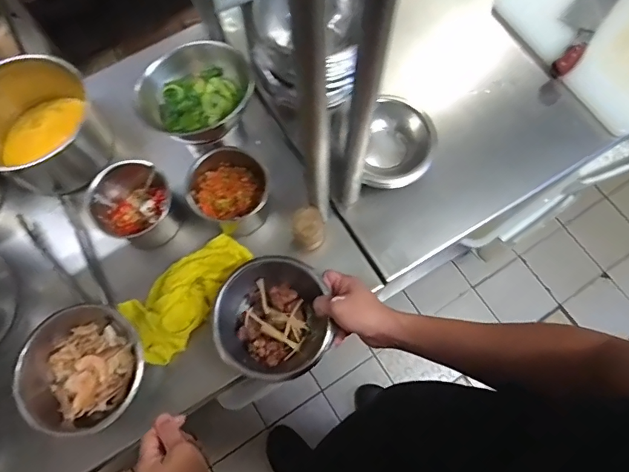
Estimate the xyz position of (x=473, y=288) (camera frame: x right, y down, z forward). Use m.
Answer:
(0.528, 0.175, 1.508)

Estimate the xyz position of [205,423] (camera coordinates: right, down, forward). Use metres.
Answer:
(-0.338, 0.583, 1.417)

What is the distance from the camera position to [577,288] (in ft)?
4.92

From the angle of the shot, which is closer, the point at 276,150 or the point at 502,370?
the point at 502,370

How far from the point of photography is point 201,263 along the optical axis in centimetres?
68.0

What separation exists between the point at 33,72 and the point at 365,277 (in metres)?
0.58

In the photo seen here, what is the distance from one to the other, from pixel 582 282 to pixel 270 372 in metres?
1.29

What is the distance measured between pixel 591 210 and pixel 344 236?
1253 millimetres

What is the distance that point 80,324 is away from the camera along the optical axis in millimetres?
663

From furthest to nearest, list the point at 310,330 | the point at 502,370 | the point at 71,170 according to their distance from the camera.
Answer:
the point at 71,170, the point at 310,330, the point at 502,370

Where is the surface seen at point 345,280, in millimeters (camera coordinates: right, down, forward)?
(43, 61, 628)

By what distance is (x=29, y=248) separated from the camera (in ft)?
2.32

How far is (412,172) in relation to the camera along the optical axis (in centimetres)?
70.4

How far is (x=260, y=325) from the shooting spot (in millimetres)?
637

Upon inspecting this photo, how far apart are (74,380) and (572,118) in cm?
86.9

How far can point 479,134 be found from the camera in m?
0.84

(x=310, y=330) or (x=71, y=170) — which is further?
(x=71, y=170)

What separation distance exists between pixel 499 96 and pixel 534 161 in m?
0.13

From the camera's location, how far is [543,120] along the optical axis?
786 millimetres

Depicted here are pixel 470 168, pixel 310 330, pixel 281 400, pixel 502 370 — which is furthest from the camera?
pixel 281 400

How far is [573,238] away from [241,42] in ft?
4.32

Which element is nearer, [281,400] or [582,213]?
[281,400]

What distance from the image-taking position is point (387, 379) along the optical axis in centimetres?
139.4
